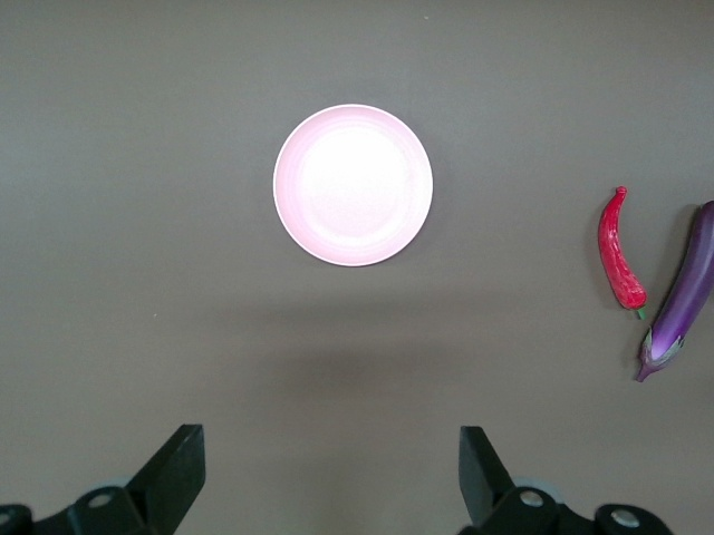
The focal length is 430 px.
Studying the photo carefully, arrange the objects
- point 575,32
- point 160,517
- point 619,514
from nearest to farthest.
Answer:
point 619,514 → point 160,517 → point 575,32

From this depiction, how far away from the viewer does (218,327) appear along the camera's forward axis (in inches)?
23.19

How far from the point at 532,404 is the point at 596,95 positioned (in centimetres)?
41.5

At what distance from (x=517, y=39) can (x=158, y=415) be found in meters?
0.687

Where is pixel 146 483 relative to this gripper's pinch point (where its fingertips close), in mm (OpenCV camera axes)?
(-47, -6, -50)

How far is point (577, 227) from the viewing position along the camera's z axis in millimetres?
564

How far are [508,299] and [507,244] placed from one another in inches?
2.92

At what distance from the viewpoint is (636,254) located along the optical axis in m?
0.569

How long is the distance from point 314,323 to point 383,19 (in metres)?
0.392

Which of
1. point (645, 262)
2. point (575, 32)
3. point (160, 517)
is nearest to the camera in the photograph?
point (160, 517)

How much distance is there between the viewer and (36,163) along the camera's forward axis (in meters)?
0.552

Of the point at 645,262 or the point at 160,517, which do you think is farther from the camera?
the point at 645,262

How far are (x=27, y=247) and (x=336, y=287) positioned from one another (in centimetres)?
41.6

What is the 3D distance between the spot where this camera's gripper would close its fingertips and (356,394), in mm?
451

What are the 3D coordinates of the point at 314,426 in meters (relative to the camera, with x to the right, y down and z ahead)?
(-0.066, 0.219, 0.612)

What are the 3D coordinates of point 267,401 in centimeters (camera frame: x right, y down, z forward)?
(-13.1, 18.2, 60.6)

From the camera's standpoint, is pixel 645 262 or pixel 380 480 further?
pixel 380 480

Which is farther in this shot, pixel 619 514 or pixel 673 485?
pixel 673 485

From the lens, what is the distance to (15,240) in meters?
0.570

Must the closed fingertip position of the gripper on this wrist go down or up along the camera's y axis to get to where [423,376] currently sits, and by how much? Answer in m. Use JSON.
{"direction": "down", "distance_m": 0.082}

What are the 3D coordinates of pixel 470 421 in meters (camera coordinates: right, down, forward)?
(0.155, 0.211, 0.608)

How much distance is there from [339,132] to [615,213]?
367 millimetres

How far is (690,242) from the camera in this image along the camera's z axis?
1.827 ft

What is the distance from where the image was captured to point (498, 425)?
0.610m

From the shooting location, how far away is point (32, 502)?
63.4cm

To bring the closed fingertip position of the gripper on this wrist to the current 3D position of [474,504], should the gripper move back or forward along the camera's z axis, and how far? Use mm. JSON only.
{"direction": "back", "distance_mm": 35}

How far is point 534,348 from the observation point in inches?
23.31
